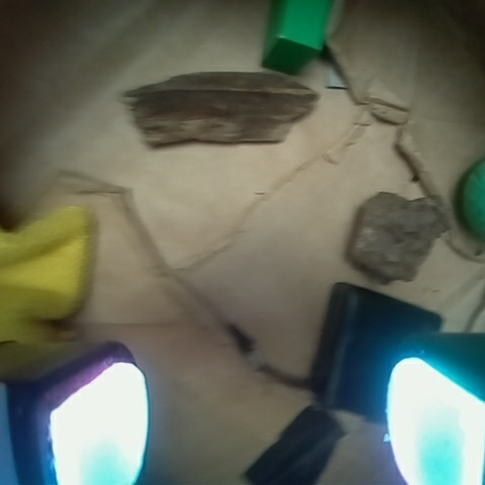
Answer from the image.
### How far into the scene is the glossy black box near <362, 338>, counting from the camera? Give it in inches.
It's roughly 4.9 inches from the lens.

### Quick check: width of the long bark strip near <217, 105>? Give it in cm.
I'd estimate 2.5 centimetres.

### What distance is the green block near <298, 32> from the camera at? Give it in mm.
Somewhere near 103 millimetres.

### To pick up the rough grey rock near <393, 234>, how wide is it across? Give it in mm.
I'd say 31 millimetres.

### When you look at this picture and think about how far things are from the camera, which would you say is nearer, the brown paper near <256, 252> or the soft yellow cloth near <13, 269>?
The soft yellow cloth sits closer.

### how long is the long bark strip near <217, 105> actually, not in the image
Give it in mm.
Somewhere around 67 millimetres.

